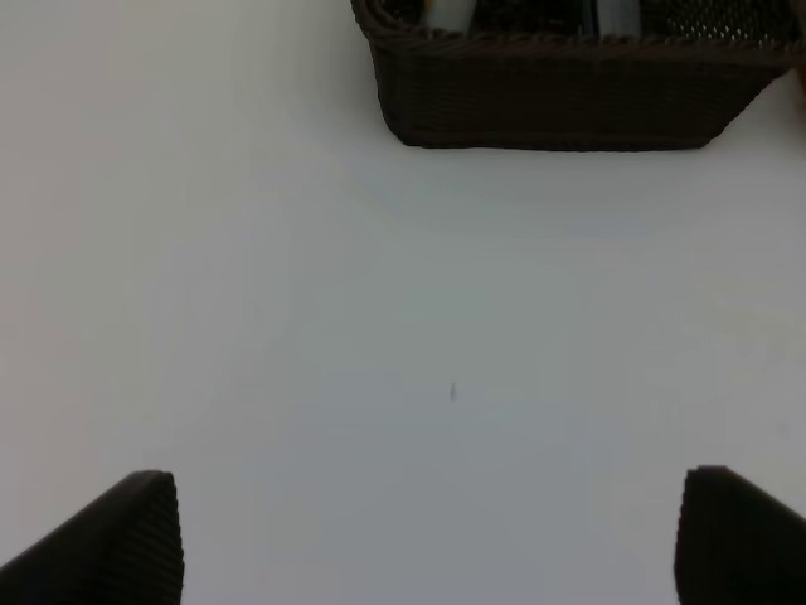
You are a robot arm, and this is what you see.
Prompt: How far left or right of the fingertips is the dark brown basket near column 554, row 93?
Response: 8.9cm right.

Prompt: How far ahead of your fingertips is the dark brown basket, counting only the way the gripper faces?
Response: 38.8cm.

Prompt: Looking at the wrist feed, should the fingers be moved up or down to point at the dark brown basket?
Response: Up.

